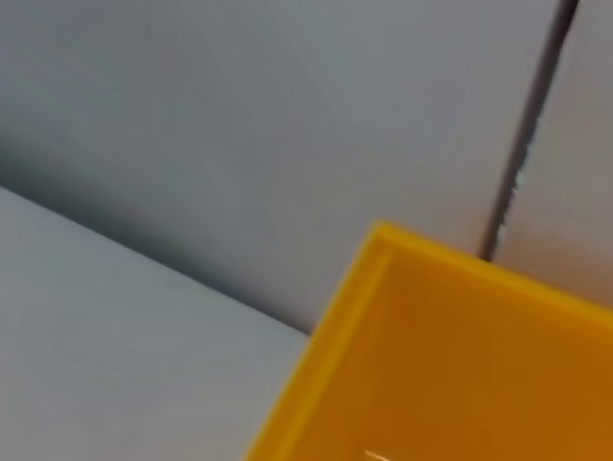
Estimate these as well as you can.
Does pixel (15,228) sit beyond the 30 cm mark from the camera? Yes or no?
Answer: Yes
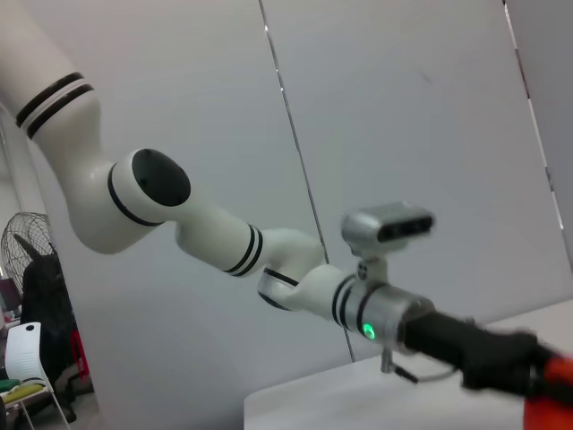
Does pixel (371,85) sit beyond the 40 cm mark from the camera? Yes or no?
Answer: Yes
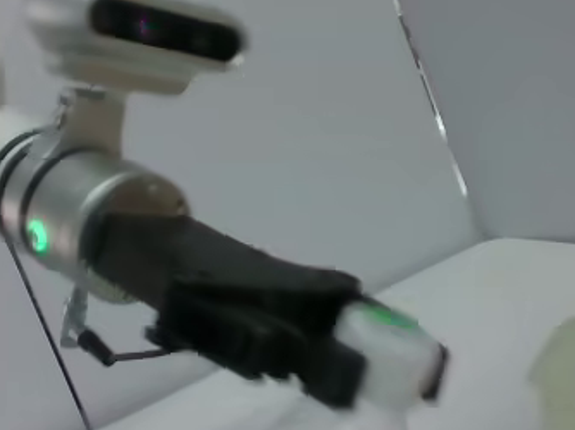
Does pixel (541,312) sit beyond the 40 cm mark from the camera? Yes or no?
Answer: Yes
